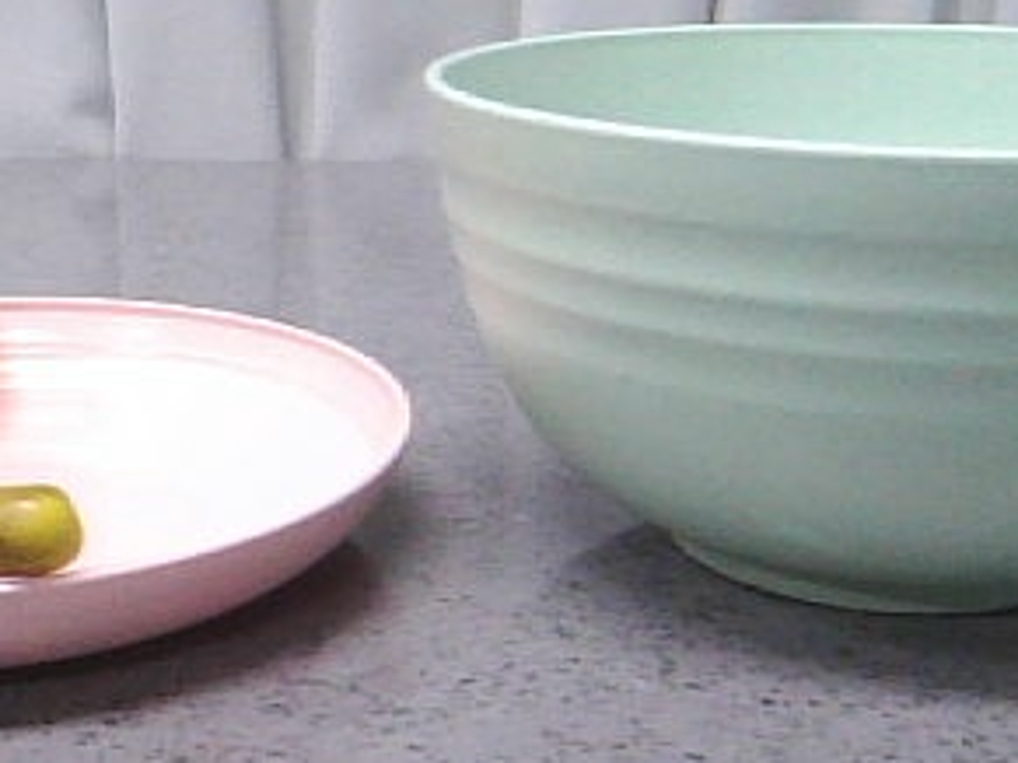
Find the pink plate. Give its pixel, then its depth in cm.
(208, 446), 42.9 cm
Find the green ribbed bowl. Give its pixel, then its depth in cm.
(855, 320), 27.0 cm
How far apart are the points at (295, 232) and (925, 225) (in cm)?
64.2
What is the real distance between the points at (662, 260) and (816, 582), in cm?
8.8
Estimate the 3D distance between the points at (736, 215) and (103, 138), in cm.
61.9
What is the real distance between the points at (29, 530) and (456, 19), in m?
0.621
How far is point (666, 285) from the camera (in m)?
0.283
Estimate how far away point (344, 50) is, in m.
0.814
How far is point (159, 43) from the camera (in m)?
0.810
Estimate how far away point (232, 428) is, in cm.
43.2
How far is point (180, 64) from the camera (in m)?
0.815
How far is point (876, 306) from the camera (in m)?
0.268
